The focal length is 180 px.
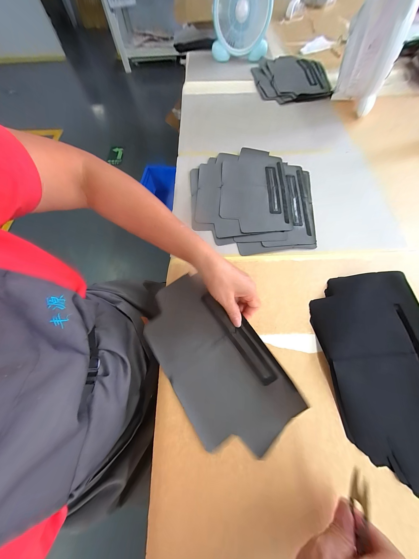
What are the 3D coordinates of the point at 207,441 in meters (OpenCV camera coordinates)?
(-0.002, 0.235, 0.259)

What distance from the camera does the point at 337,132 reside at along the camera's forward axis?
55.4 cm

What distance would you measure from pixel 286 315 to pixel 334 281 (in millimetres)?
125

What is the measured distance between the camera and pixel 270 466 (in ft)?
0.822

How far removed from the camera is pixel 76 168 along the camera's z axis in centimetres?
23.5

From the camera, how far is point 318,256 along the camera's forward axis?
15.06 inches

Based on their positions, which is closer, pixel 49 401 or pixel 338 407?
pixel 49 401

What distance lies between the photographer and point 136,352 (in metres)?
0.350

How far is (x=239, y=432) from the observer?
26.3cm

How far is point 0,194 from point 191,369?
0.320 metres

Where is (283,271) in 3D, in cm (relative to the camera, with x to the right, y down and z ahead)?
(15.4, -1.7, 37.3)

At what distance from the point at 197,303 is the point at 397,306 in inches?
13.57

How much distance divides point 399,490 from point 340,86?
3.163ft

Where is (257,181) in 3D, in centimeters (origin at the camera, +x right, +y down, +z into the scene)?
(12.6, -25.9, 46.9)

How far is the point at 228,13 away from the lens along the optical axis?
2.253 feet

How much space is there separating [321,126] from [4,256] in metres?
0.829

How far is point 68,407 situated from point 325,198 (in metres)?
0.691

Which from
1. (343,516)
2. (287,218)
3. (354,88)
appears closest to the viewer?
(343,516)

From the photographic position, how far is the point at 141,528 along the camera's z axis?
2.855 ft

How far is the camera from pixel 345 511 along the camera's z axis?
202 mm

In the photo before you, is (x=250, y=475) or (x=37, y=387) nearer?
(x=37, y=387)

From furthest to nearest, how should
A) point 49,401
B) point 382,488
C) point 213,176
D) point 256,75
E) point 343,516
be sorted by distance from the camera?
point 256,75 > point 213,176 > point 382,488 > point 343,516 > point 49,401
